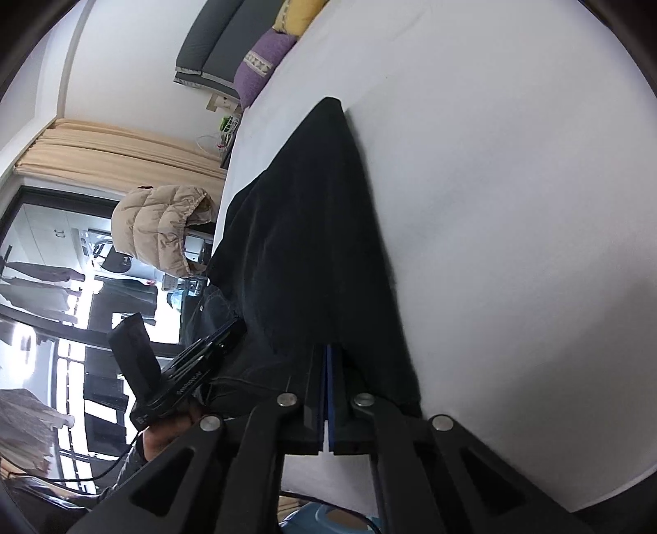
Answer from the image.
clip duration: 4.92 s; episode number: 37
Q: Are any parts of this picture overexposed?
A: Yes, the brightest spots at lower left.
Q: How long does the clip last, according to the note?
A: The clip lasts 4.92 s.
Q: I want to know how far the beige puffer jacket at pixel column 164, row 228 is from the camera. Use inches. Just the number.
A: 45.3
Q: Is the spot at column 264, row 197 at less than 20 inches from the camera?
A: Yes
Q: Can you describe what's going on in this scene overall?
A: The view is turned on its side and shows a bedroom with a dark piece of fabric spread on a white bed. A hand holds a black device near the bed, and the gripper's dark jaws reach in from the edge. Further back are a puffy jacket, clothes behind glass, a tan curtain and some cushions.
Q: Measure the beige puffer jacket at pixel column 164, row 228 to the spot at column 264, row 197, straight line. Use inches. Just the number.
A: 50.2
Q: Is the spot at column 159, row 278 nearer the camera than the spot at column 159, row 267, or is it the reverse?
A: spot at column 159, row 267
